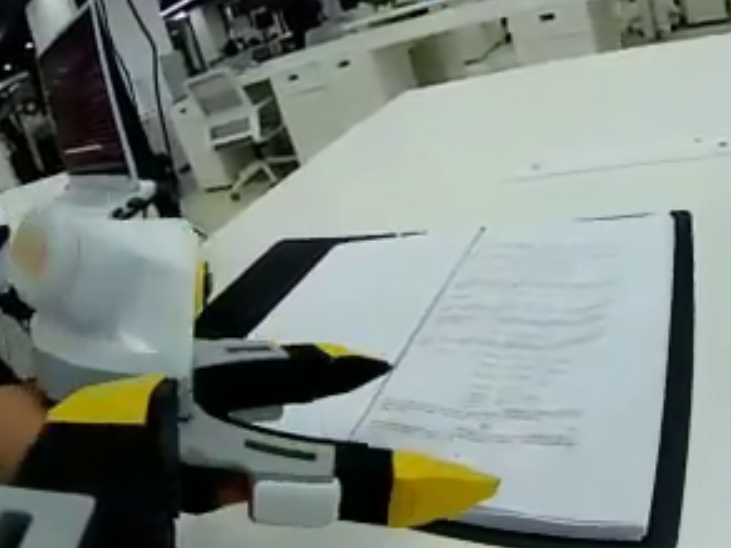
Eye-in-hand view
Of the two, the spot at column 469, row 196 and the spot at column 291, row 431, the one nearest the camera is the spot at column 291, row 431.
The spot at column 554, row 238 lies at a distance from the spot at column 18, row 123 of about 260.4 inches.
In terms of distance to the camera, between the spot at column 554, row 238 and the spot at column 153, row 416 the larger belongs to the spot at column 554, row 238.
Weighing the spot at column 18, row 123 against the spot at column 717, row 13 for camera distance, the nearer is the spot at column 717, row 13.
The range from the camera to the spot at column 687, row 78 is 26.5 inches.
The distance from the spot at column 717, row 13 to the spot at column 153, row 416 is 207.6 inches.
